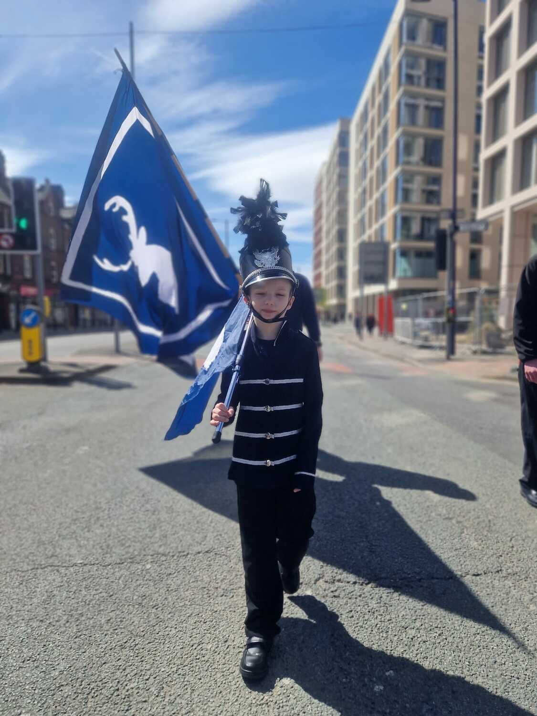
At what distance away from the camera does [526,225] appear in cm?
2206

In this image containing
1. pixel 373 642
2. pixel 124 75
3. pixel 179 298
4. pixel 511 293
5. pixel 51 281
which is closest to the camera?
pixel 373 642

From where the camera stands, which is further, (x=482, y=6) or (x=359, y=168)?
(x=359, y=168)

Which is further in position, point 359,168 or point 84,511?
point 359,168

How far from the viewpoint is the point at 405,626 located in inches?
86.4

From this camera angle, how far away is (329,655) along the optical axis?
2.04 metres

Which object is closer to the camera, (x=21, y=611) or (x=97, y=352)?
(x=21, y=611)

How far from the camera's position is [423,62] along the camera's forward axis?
39469 mm

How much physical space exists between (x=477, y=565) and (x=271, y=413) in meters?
1.62

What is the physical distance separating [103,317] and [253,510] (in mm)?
64414

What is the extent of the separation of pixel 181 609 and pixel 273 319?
4.95ft

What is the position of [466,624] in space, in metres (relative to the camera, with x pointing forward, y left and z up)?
(2.22, -0.93, -1.26)

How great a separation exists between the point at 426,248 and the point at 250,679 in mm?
43161

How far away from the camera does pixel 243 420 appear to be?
7.23 feet

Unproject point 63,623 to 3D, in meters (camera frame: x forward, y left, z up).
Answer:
(2.25, 0.98, -1.27)

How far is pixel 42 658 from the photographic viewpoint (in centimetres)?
202

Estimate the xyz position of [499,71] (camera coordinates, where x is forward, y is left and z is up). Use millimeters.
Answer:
(23359, -11459, 14247)

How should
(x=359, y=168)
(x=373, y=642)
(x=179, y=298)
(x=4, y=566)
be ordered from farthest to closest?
1. (x=359, y=168)
2. (x=179, y=298)
3. (x=4, y=566)
4. (x=373, y=642)

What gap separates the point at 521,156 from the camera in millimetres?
21375

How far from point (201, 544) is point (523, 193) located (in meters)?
23.0

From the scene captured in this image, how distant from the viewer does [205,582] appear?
258 centimetres

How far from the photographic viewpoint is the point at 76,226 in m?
3.79

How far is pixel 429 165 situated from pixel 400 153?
281cm
